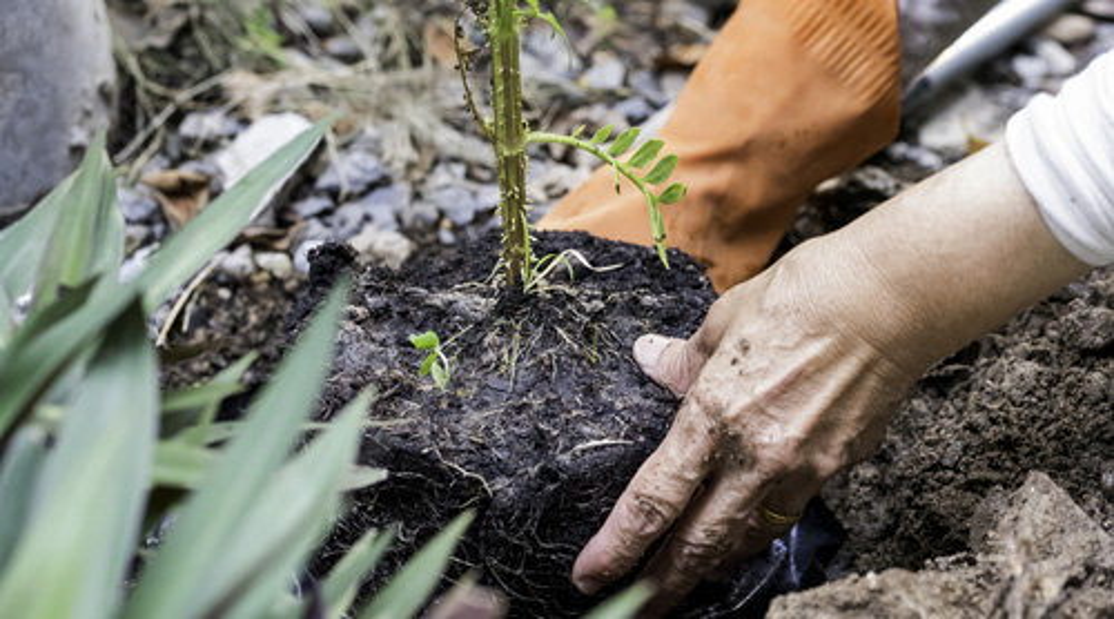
I need to know which is nearer the camera, the rock at pixel 259,150 or the spot at pixel 94,239.
Answer:
spot at pixel 94,239
Which is nearer in depth, the pebble at pixel 353,174 or the spot at pixel 972,203?
Answer:
spot at pixel 972,203
What is the distance between the camera and the spot at pixel 896,379 in inches? Number only.
Answer:
28.8
How far is it from the pebble at pixel 353,174 over to the spot at pixel 94,239 in inches? Number only.
Answer:
21.1
